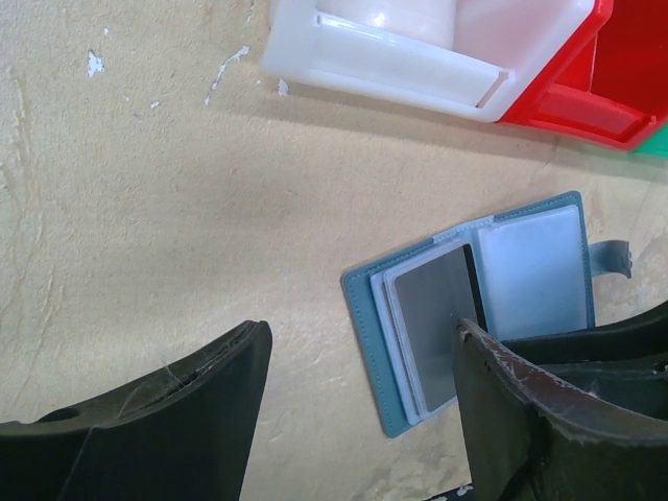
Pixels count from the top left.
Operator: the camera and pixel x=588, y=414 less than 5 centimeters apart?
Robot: No
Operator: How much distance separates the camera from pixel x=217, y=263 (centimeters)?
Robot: Estimated at 20.1 centimeters.
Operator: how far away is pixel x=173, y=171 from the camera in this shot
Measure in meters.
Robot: Its depth is about 0.189 meters.
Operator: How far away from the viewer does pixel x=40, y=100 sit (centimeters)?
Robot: The depth is 16.8 centimeters.
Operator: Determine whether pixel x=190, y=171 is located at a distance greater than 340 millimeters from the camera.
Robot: No
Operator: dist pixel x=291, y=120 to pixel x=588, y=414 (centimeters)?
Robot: The distance is about 17.4 centimeters.
